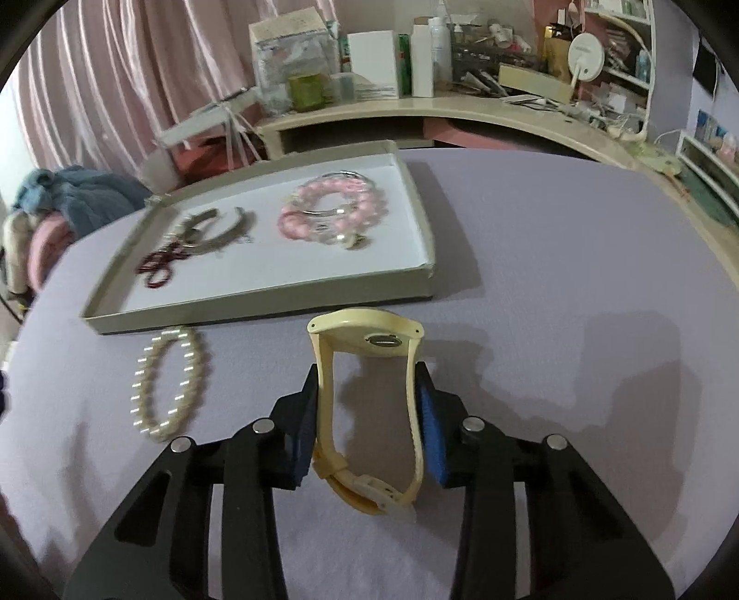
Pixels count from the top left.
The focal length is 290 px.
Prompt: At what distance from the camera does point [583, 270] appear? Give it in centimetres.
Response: around 15.9 centimetres

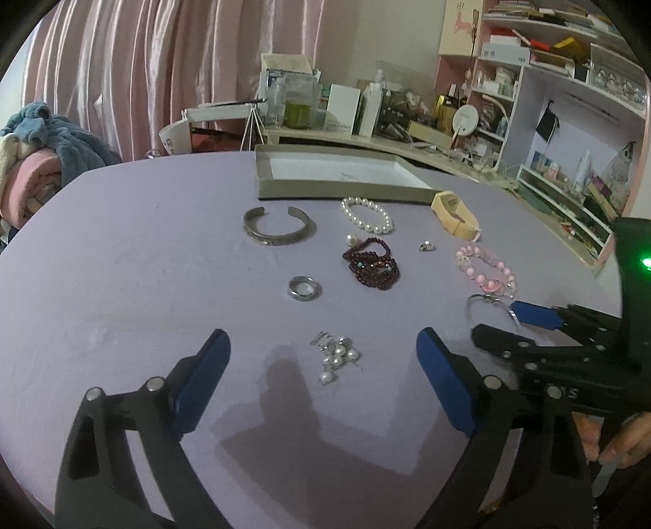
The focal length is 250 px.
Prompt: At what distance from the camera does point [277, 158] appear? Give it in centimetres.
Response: around 43.0 centimetres

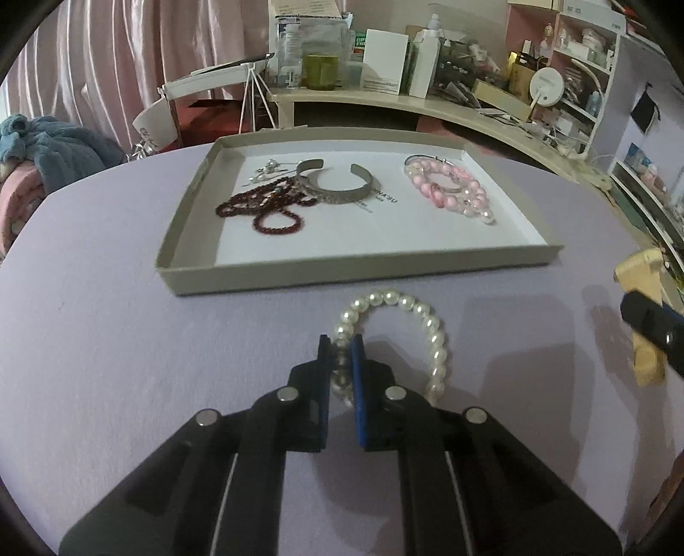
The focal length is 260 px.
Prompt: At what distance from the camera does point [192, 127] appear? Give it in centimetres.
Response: around 47.9 centimetres

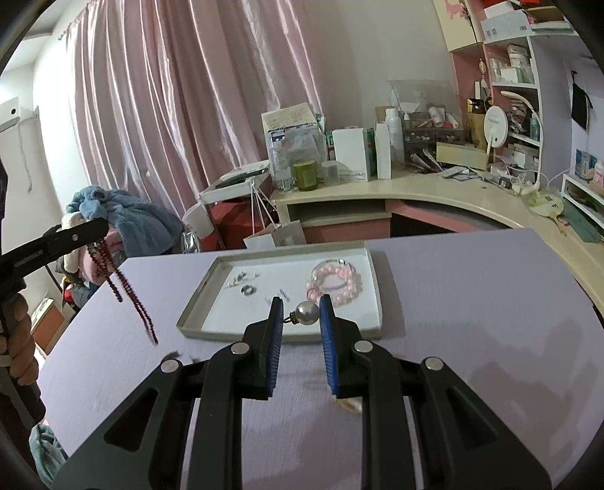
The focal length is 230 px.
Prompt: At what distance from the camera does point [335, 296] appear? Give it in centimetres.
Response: around 33.4 centimetres

